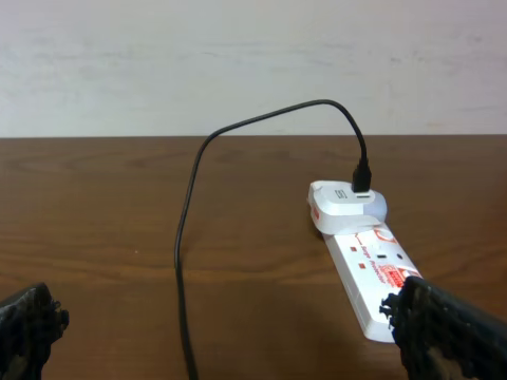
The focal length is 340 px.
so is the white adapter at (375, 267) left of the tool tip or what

Nope.

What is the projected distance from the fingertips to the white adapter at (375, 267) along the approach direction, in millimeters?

175

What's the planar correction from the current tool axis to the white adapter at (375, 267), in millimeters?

right by 137 / down by 118

